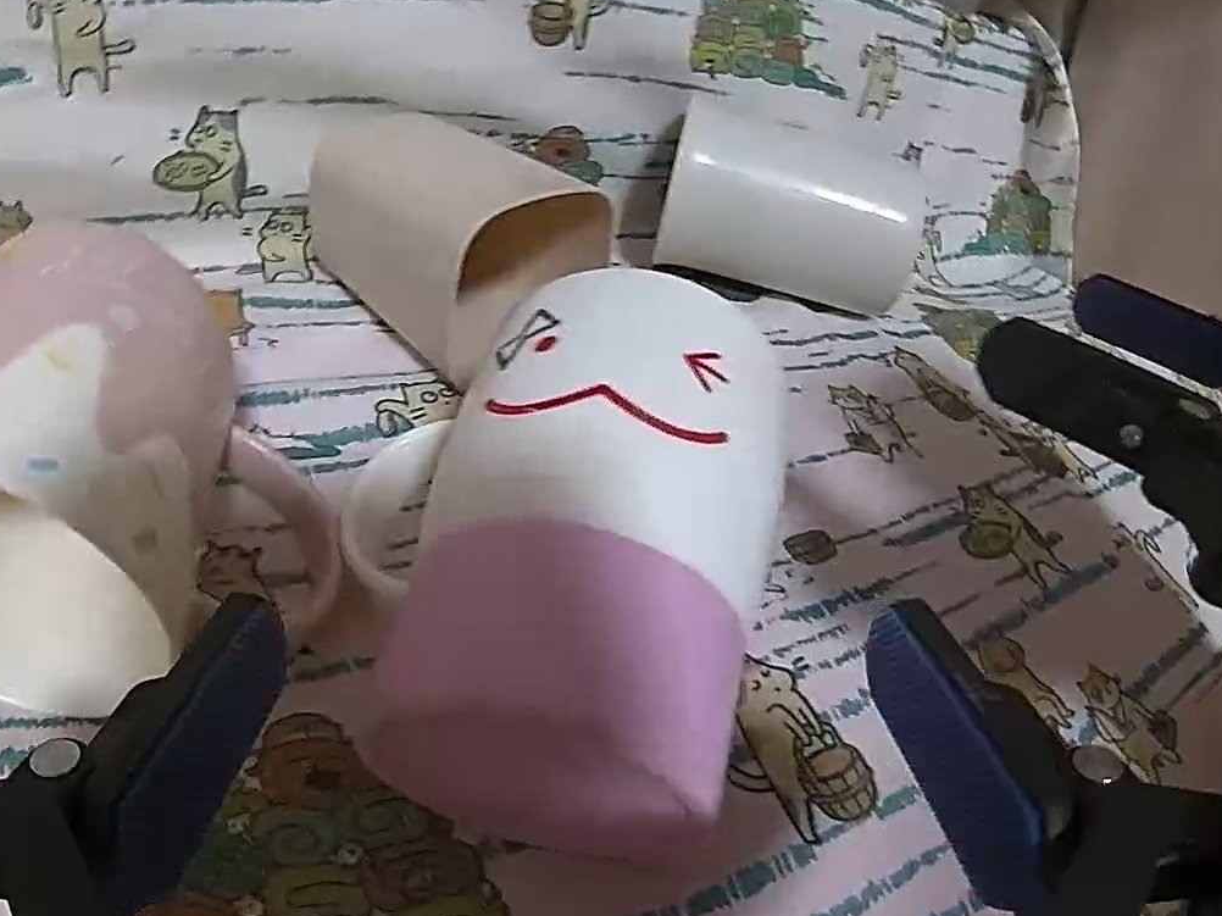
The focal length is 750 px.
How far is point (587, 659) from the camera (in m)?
0.11
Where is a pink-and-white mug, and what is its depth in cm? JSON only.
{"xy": [22, 493], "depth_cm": 9.2}
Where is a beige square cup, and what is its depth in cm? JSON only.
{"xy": [435, 223], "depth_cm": 22.0}
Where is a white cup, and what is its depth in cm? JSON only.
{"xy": [781, 206], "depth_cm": 29.6}
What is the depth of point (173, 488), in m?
0.13
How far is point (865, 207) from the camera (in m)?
0.29
